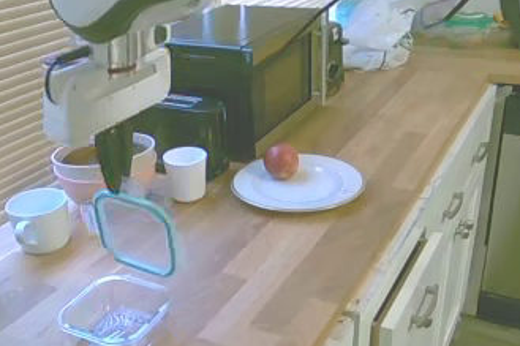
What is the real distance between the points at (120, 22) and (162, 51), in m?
0.227
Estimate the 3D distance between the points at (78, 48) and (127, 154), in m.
0.153
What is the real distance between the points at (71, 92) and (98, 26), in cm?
13.0
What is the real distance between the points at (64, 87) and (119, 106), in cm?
9.4
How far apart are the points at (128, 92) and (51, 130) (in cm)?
11.3
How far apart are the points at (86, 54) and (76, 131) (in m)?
0.086
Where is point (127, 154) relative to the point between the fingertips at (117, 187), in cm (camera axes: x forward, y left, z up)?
-2.0, -1.5, 4.2
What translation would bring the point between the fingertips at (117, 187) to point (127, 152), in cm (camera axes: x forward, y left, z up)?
-2.1, -1.5, 4.3
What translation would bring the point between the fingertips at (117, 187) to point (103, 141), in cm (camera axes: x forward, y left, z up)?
-5.0, 1.0, 5.5
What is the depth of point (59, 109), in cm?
66.6
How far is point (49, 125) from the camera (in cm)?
68.0
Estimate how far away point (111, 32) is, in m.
0.555
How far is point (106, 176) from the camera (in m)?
0.795
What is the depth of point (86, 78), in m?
0.677
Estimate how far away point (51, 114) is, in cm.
67.4
